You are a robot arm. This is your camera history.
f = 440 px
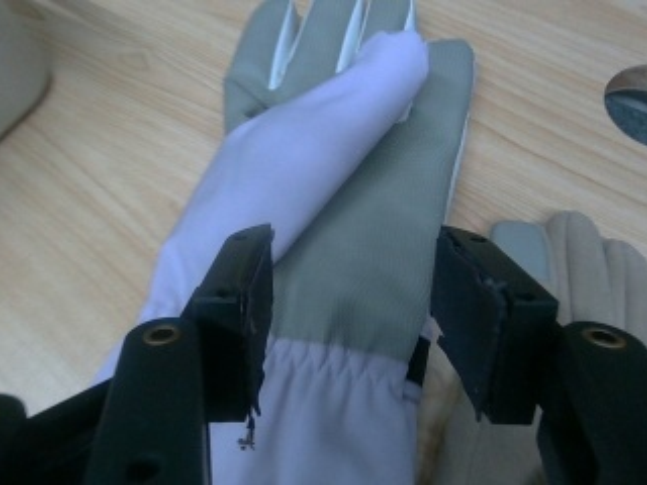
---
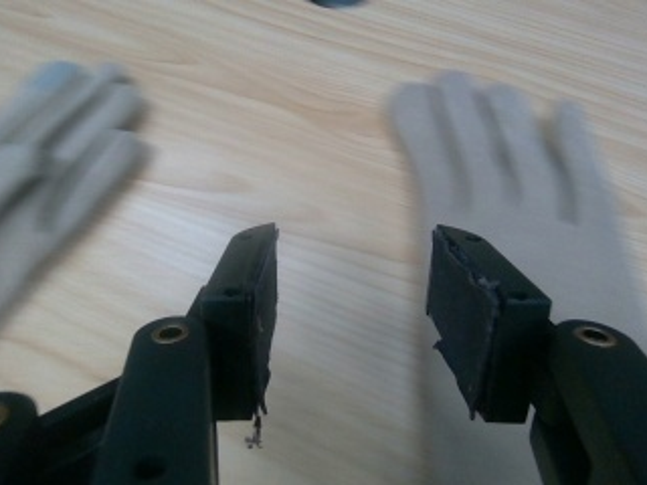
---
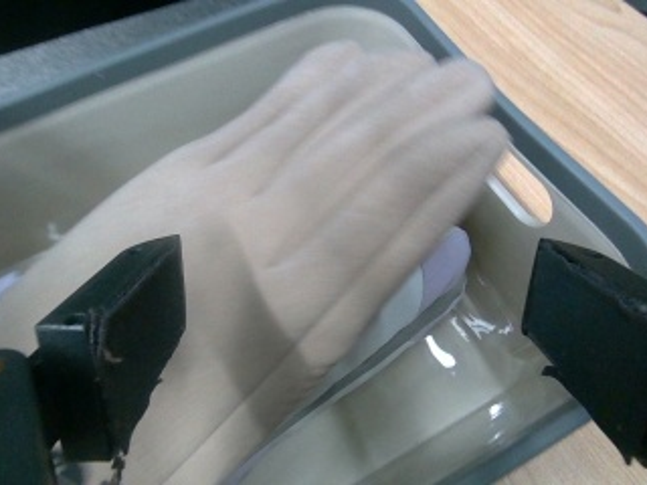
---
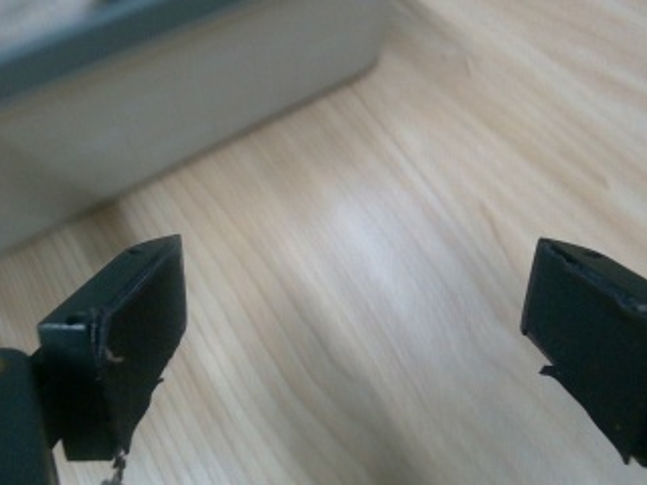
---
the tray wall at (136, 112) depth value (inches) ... 6.8
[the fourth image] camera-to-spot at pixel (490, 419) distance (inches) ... 6.4
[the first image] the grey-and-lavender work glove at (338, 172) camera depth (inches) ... 6.1
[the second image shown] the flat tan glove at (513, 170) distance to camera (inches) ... 7.3
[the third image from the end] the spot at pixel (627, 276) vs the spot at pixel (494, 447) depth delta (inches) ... 1.4
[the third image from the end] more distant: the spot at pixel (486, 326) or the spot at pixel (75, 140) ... spot at pixel (75, 140)
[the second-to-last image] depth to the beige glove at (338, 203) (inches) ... 5.3
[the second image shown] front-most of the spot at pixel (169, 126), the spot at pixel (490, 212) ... spot at pixel (490, 212)
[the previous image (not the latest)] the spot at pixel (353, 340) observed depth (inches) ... 5.1
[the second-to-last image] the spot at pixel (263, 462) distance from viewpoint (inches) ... 7.3
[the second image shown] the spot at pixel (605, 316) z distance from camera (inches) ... 6.2
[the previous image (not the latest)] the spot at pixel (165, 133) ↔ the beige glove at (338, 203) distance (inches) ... 4.6
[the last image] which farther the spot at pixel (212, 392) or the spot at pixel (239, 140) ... spot at pixel (239, 140)
